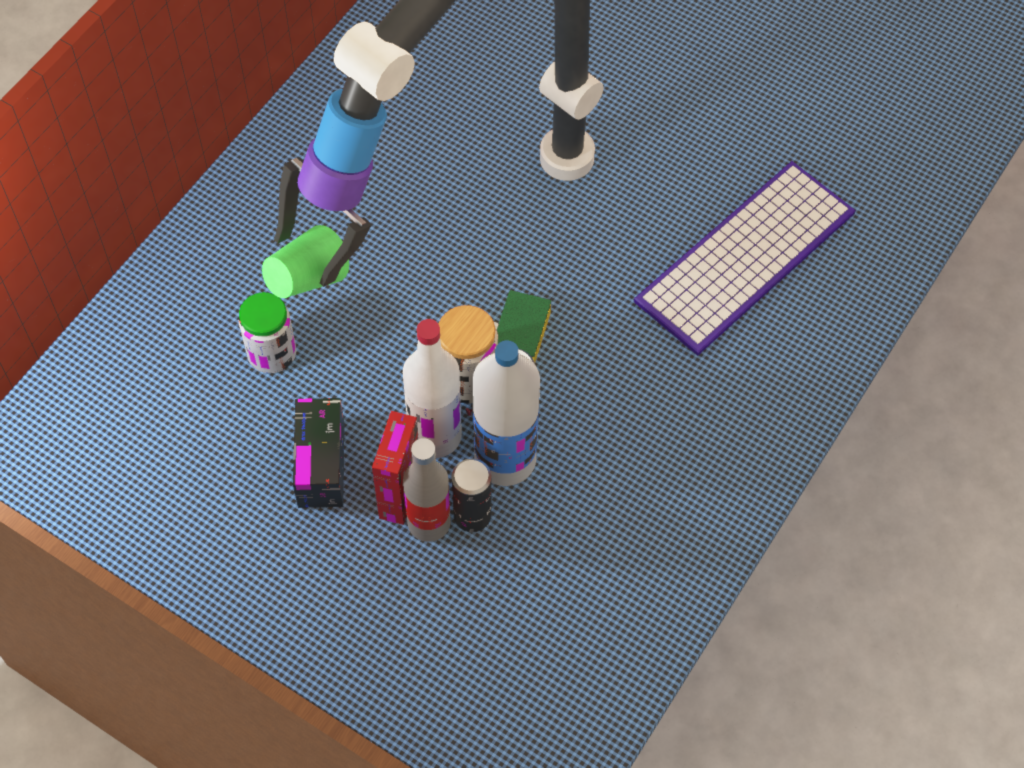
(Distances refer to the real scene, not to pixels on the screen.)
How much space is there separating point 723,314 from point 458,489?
0.525 metres

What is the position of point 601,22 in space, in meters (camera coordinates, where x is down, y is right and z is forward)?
(-0.592, 0.147, 2.892)

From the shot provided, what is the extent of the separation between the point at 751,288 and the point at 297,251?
0.725 m

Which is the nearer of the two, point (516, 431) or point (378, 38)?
point (378, 38)

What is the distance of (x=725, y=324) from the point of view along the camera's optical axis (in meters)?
2.607

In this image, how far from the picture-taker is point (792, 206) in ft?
8.871

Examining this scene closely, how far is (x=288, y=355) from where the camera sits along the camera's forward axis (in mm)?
2553

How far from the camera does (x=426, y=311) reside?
2.629 meters

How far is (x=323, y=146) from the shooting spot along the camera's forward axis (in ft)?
7.021

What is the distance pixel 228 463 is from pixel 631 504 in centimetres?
57.4

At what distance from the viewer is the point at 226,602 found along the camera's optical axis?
2.408m

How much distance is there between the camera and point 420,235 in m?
2.693

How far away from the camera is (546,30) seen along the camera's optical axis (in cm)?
288.3

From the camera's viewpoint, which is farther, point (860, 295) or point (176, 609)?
point (860, 295)

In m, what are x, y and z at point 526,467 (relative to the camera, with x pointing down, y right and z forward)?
(0.117, 0.020, 2.468)

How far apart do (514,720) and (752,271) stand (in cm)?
77.8
